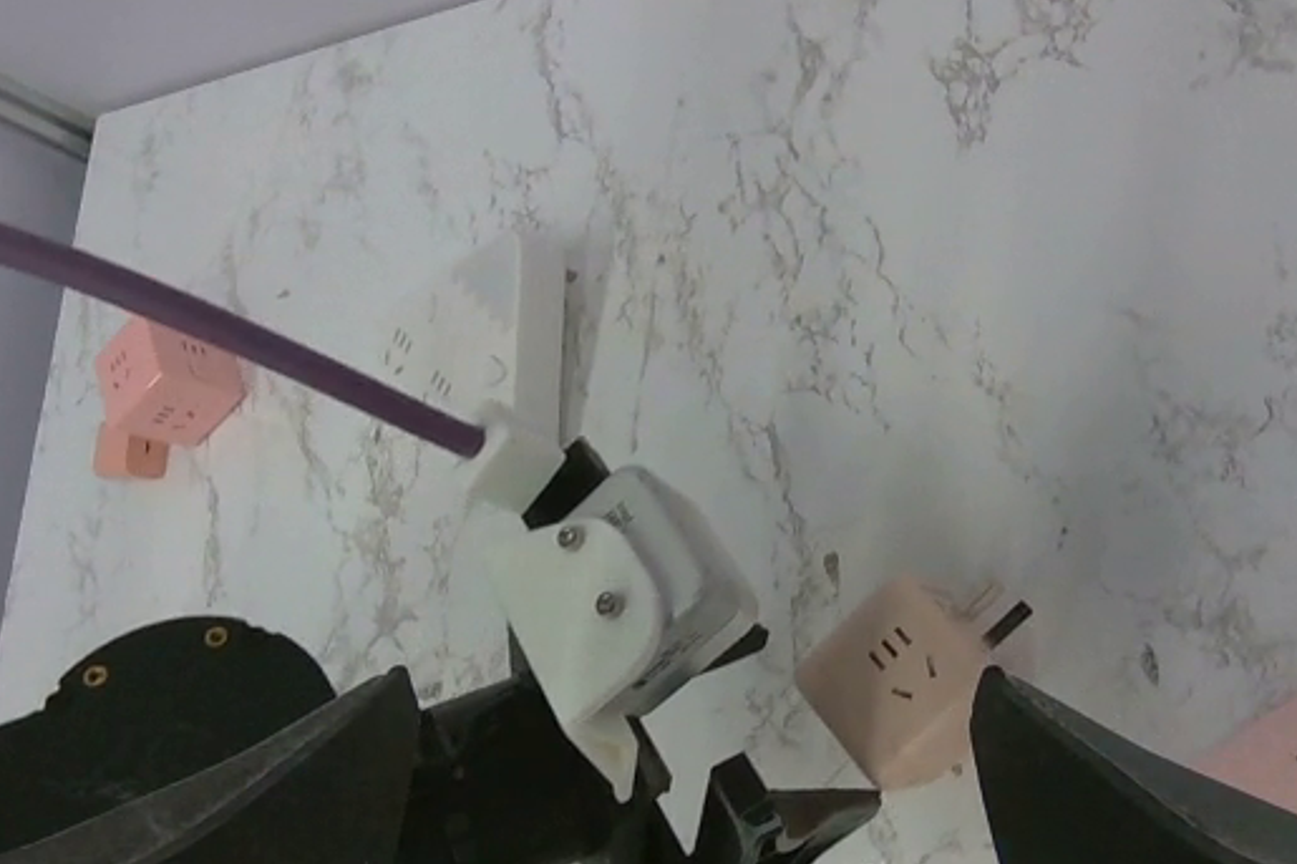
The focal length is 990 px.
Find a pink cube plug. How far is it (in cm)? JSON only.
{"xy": [169, 386], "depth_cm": 60.2}
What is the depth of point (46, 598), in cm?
73.7
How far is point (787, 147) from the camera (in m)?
0.46
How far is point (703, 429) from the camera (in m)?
0.46
